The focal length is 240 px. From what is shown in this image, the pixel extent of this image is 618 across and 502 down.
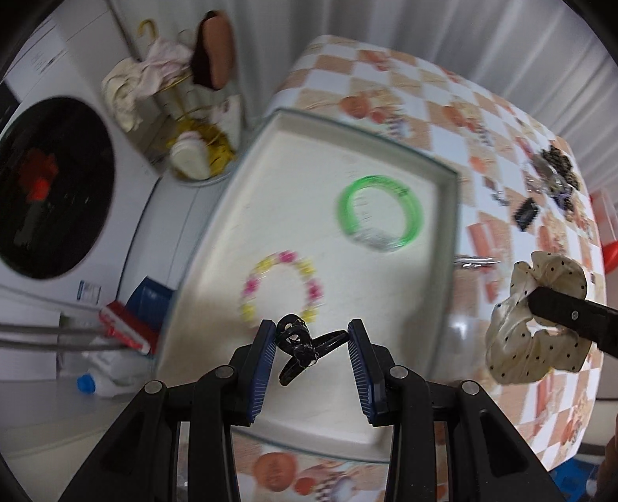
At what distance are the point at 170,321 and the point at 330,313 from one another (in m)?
0.134

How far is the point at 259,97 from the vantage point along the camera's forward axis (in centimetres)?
76.3

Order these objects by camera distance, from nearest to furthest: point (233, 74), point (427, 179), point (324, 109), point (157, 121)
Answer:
point (427, 179) → point (324, 109) → point (233, 74) → point (157, 121)

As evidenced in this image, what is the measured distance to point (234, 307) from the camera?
0.199m

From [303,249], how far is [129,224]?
0.866 meters

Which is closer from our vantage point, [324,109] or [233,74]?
[324,109]

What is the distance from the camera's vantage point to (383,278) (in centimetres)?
21.3

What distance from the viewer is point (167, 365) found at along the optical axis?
0.538ft

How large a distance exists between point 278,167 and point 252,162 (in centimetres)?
2.9

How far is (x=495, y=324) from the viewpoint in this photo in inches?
4.27

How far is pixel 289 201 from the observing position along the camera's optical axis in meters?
0.232

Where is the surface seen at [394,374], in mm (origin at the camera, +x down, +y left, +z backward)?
(44, -30, -74)

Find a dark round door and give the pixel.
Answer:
[46,188]

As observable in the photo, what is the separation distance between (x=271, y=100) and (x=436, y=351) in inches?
14.51

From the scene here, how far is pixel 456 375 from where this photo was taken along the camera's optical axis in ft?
0.623

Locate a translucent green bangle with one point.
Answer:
(379, 213)

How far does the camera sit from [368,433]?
0.564ft

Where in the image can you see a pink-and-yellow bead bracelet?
[281,288]

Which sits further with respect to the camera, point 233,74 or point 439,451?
point 233,74

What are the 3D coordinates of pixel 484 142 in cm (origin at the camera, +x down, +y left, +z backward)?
(-18.4, -28.6, -29.2)
